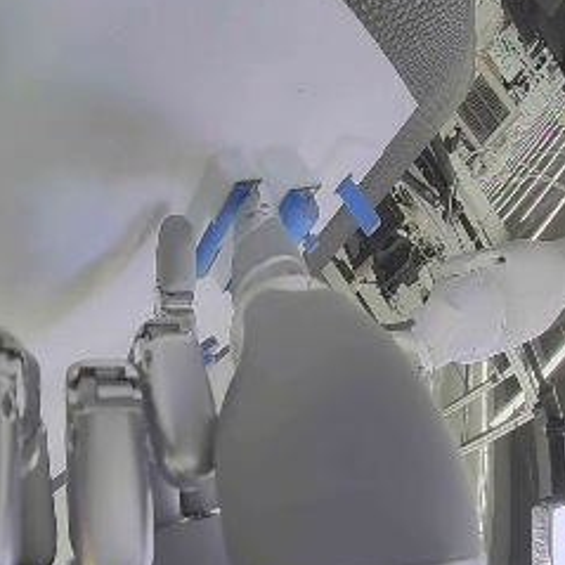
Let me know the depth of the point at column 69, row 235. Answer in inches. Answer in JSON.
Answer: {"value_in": 3.3}
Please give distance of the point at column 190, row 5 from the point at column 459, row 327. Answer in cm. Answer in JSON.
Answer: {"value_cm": 39.0}
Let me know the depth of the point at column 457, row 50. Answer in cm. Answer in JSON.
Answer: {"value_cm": 28.3}
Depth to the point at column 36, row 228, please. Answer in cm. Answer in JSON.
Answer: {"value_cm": 7.1}
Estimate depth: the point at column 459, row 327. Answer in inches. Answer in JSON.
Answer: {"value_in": 14.2}
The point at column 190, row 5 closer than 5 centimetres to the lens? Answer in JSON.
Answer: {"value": false}
